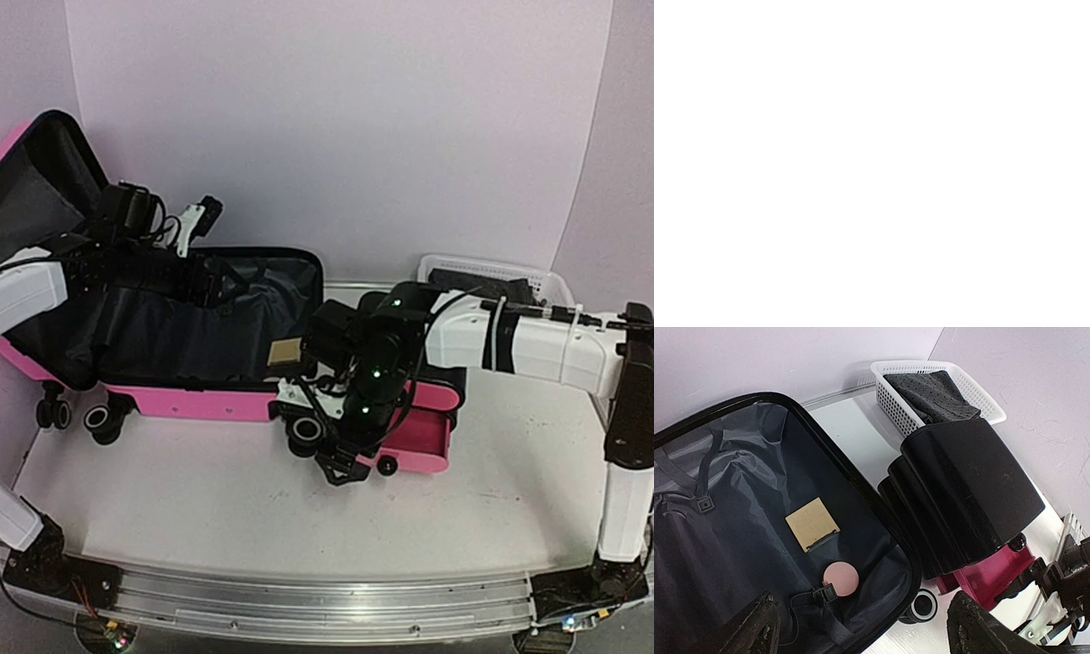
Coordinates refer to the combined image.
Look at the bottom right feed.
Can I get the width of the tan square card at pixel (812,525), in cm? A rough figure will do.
7
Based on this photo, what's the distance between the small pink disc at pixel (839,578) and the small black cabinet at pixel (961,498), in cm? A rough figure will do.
21
